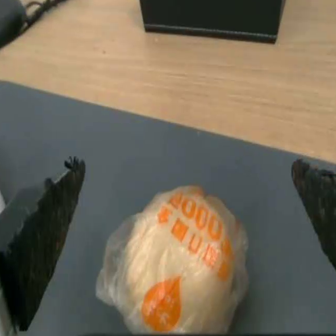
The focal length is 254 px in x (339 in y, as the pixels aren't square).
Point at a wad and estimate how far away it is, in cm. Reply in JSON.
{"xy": [179, 260], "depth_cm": 14.1}
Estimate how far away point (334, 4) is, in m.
0.34
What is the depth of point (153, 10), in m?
0.38
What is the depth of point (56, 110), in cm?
31.7
